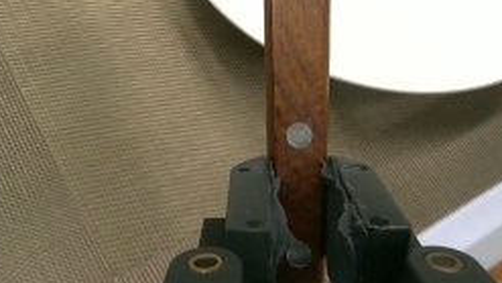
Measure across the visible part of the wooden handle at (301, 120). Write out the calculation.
Actual size ≈ 1.3 cm
Endpoints: (267, 120), (328, 120)
Size in pixels = 328 − 267 = 61 px
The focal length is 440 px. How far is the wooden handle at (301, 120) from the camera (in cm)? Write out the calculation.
Distance from the camera = focal length × actual size / size in pixels = 440 × 1.3 / 61 = 9.4 cm
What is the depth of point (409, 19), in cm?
22.3
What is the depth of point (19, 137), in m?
0.196
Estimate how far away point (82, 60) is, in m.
0.211
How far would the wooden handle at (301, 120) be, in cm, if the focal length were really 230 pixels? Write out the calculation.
Distance from the camera = focal length × actual size / size in pixels = 230 × 1.3 / 61 = 4.9 cm
